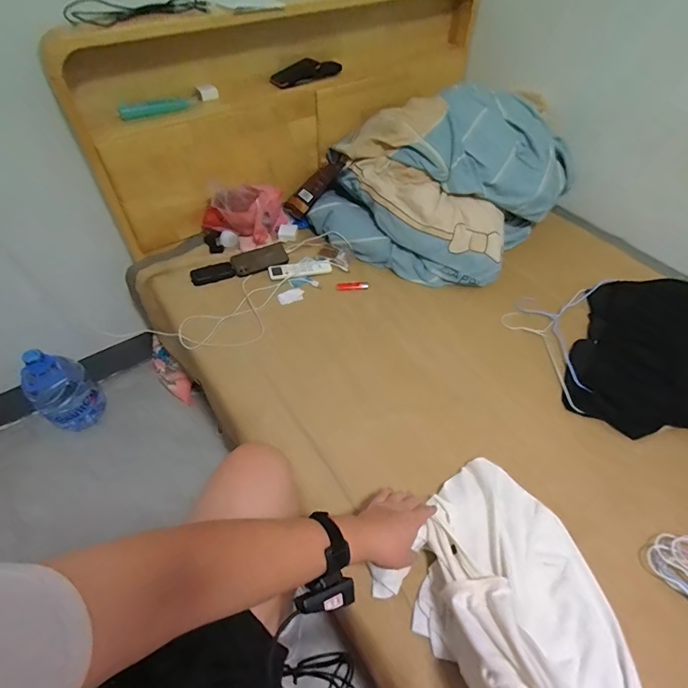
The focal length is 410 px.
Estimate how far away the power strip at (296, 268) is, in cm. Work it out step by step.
Opposite edges: (268, 273), (331, 265)
True span ≈ 16.7 cm
Span in the image = sqrt((331 - 268)^2 + (273 - 265)^2) = 64 px
Depth = focal length * true span / span in the image = 410 * 16.7 / 64 = 107.0 cm
